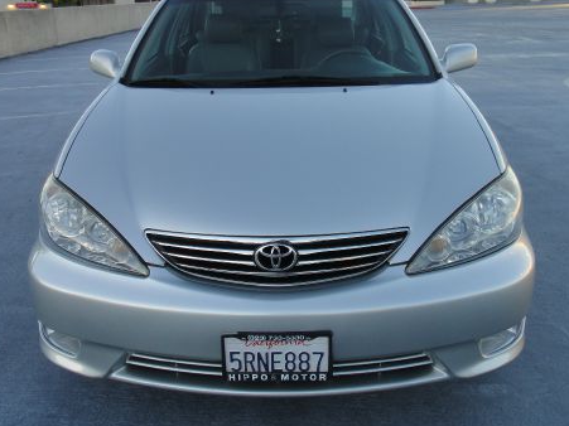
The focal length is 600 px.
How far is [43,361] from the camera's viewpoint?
8.27 ft

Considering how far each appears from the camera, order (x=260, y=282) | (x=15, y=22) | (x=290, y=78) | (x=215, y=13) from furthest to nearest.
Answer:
(x=15, y=22) > (x=215, y=13) > (x=290, y=78) > (x=260, y=282)

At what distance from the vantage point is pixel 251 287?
184cm

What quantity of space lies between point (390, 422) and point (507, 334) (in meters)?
0.52

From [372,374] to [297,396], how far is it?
25cm

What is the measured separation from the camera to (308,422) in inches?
85.9

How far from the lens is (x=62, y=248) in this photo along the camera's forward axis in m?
2.03

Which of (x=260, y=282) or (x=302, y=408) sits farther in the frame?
(x=302, y=408)

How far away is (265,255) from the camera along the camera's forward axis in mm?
1812

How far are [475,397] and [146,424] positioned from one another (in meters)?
1.22

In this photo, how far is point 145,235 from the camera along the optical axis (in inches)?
74.5

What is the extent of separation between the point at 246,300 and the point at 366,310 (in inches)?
13.9

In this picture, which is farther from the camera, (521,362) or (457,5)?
(457,5)

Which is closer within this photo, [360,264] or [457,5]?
[360,264]

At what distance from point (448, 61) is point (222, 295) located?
214 cm

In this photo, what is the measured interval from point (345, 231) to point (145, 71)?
1.64 meters

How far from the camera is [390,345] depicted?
183 cm

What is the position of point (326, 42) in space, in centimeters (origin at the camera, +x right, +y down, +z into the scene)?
(22, -91, 318)

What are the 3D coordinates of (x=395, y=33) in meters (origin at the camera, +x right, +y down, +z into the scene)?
(0.61, -0.98, 3.29)

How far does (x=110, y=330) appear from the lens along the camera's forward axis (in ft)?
6.13

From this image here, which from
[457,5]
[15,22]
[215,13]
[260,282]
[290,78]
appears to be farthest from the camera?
[457,5]

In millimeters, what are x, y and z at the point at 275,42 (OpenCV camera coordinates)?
(-48, -928, 3250)

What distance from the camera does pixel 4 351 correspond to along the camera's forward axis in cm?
259
